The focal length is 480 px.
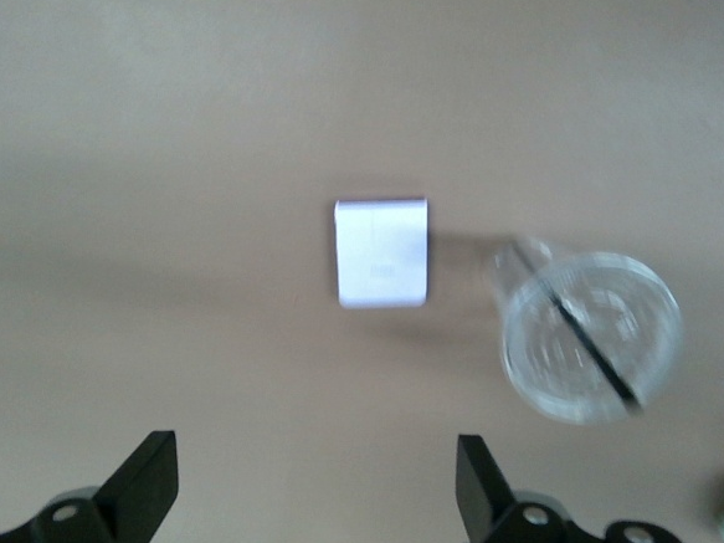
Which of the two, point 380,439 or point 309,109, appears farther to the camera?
point 380,439

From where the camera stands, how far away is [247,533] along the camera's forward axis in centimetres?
50.1

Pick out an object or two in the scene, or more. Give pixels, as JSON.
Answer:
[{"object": "clear cup", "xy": [590, 336]}]

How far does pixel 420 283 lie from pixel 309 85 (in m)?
0.183

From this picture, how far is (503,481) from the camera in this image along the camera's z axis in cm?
12.0

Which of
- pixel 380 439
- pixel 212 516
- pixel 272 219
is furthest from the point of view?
pixel 212 516

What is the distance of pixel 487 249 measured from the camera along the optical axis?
40.8 centimetres

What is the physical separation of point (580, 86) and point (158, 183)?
0.347 meters

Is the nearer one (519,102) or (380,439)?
(519,102)

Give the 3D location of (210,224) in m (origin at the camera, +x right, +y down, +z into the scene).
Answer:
(-0.130, -0.040, 0.409)

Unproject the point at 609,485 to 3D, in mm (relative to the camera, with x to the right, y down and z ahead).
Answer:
(240, 208, 467)

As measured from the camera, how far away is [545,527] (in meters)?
0.100

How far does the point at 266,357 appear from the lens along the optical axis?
442 mm

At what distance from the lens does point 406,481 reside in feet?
1.557

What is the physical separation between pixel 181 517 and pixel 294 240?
32.6cm

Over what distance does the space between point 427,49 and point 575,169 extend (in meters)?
0.151

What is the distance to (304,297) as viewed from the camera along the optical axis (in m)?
0.425

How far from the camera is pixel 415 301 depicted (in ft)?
1.386
